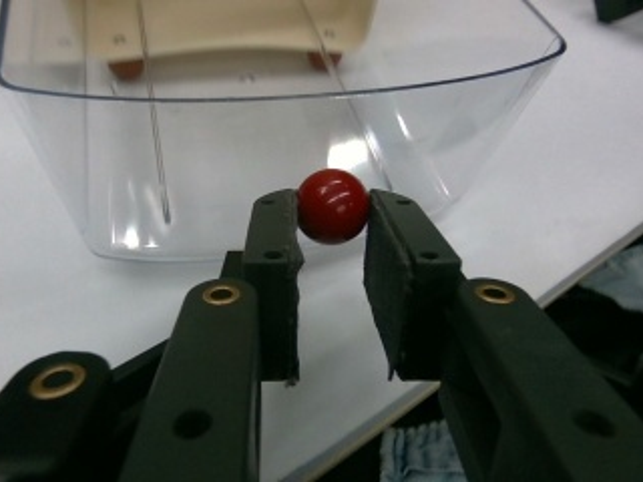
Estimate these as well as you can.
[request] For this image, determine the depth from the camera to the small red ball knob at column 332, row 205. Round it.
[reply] Around 10 cm.
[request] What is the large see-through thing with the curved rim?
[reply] A clear plastic container
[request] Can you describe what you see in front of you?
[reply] My dark gripper jaws are holding a shiny red ball above a white table. Just beyond it is a clear plastic container, with a cream-coloured object visible at the top of the view. Past the table's edge at the lower right, there is some blue denim-like fabric.
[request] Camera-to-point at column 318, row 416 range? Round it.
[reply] Depth: 12 cm.
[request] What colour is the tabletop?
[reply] White
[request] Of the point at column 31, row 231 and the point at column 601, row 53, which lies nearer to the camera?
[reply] The point at column 31, row 231.
